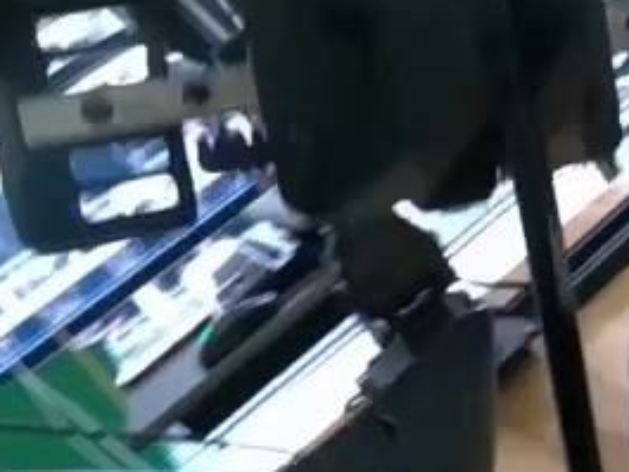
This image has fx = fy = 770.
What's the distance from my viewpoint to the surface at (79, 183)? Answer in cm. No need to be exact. 18 cm
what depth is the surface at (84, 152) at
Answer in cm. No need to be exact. 18 cm
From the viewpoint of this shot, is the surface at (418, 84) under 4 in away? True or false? False
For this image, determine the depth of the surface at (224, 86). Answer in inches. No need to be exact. 7 in
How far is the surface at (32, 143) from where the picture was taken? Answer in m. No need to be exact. 0.17 m
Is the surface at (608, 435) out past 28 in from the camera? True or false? False
